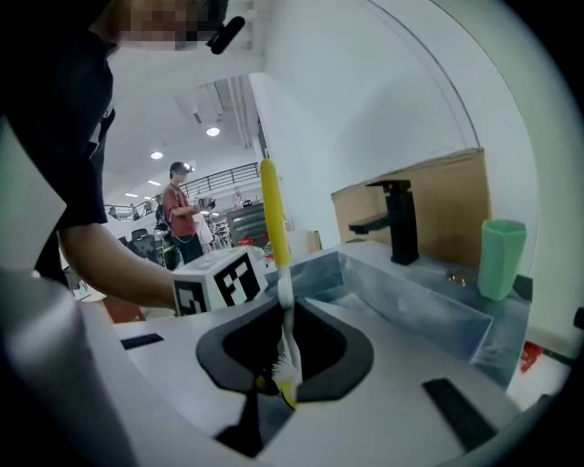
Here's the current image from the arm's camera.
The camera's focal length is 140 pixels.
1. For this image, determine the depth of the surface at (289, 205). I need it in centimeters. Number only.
189.5
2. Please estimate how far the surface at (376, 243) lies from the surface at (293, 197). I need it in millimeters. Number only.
1261
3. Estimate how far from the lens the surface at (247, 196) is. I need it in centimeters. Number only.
605.9
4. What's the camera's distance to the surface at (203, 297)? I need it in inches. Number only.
3.7
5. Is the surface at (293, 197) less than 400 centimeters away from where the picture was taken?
Yes
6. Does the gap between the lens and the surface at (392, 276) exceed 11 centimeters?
Yes
